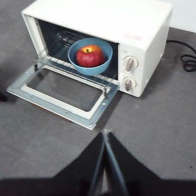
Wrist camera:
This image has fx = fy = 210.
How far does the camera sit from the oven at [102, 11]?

0.564 meters

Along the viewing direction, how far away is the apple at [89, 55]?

0.551 meters

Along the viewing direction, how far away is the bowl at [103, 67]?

0.559 meters

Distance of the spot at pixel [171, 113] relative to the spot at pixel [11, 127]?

0.449 meters

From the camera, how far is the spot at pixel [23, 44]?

0.818 meters

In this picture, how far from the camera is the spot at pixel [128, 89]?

0.583 meters

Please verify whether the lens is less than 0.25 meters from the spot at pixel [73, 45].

no

